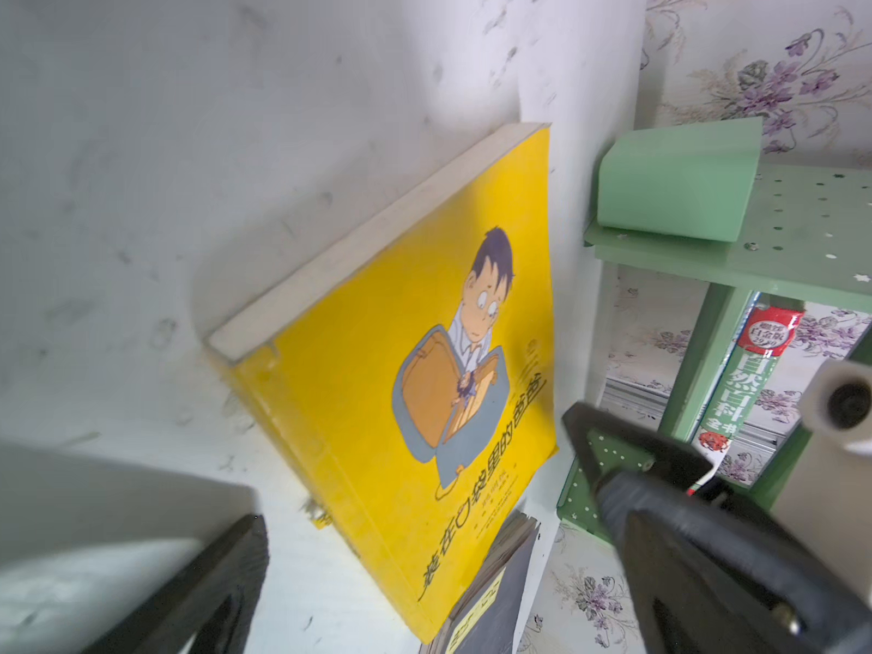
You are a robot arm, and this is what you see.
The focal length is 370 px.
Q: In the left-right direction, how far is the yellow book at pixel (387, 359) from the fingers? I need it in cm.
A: 1.7 cm left.
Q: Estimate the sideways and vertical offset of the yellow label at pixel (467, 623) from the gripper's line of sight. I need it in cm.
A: 1.4 cm right; 21.1 cm down.
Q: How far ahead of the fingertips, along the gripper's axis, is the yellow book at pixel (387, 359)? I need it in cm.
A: 2.6 cm.
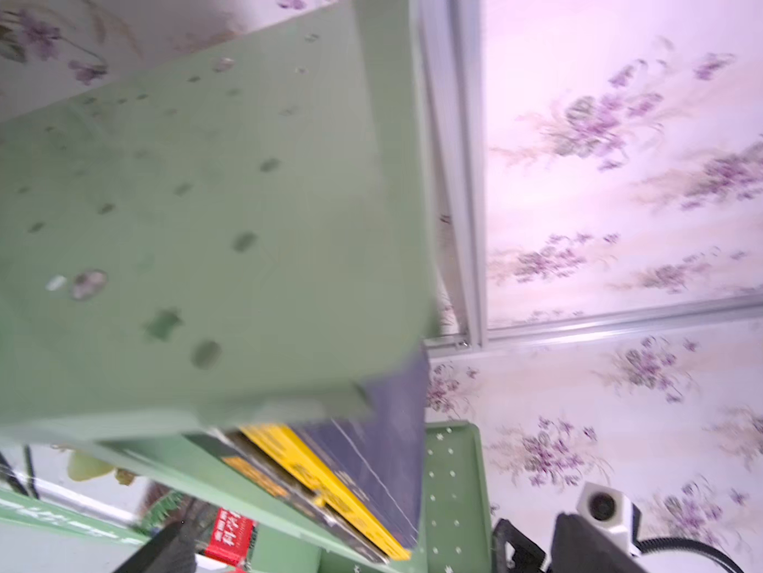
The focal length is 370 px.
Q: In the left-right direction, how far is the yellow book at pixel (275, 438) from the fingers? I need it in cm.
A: 3.3 cm left.
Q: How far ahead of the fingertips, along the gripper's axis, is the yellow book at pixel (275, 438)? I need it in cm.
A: 2.8 cm.
